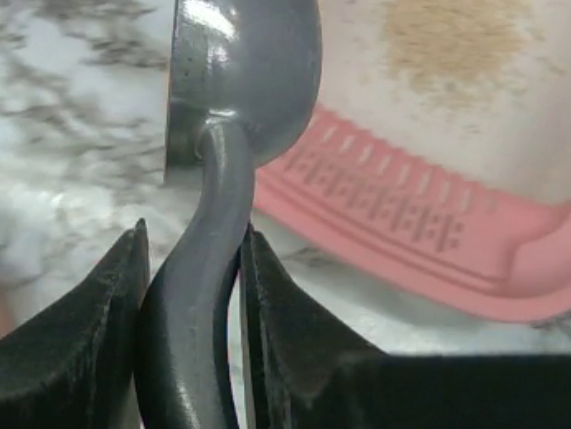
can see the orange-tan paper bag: Nope
